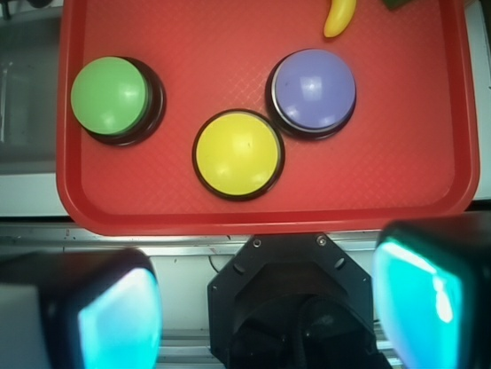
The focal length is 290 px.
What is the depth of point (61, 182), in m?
0.260
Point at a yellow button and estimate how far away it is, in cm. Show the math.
Position in the image: (237, 149)
Edges: (193, 154), (283, 154)
Size in pixels = 283 - 193 = 90 px
Physical size: about 7.7 cm
Distance = focal length * physical size / size in pixels = 290 * 7.7 / 90 = 24.8 cm
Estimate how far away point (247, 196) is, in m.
0.258
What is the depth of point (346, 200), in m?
0.280
